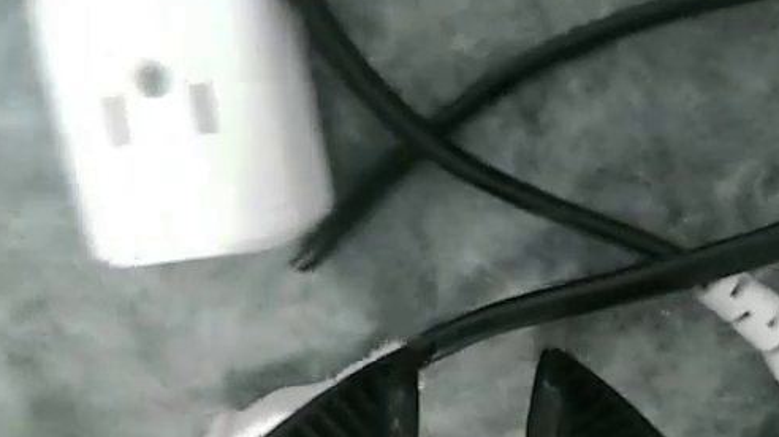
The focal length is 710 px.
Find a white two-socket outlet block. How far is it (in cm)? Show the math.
Position in the image: (173, 68)
Edges: (47, 90), (301, 39)
Span in pixels = sqrt((301 - 47)^2 + (90 - 39)^2) = 259 px
Real span: about 3.4 cm
Distance = focal length * real span / span in pixels = 710 * 3.4 / 259 = 9.3 cm
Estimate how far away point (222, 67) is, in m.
0.091
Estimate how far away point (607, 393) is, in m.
0.112
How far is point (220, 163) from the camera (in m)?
0.094
